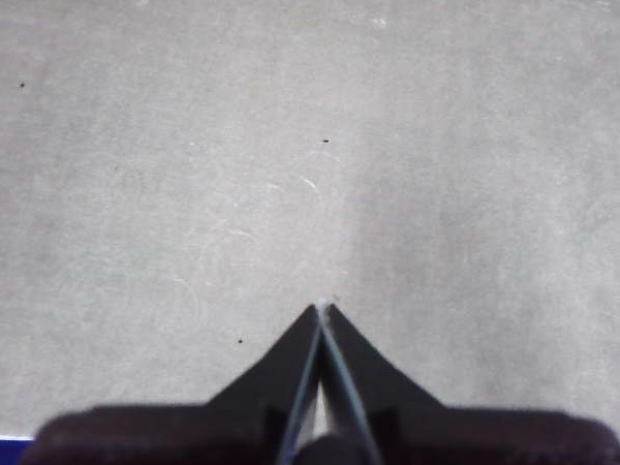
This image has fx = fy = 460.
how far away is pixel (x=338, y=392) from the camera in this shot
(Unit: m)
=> about 0.097 metres
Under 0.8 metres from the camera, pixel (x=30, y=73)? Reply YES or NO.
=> YES
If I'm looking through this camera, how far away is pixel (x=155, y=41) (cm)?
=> about 41.1 centimetres
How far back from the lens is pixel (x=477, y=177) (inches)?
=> about 16.8 inches
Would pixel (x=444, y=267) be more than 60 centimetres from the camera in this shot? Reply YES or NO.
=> NO
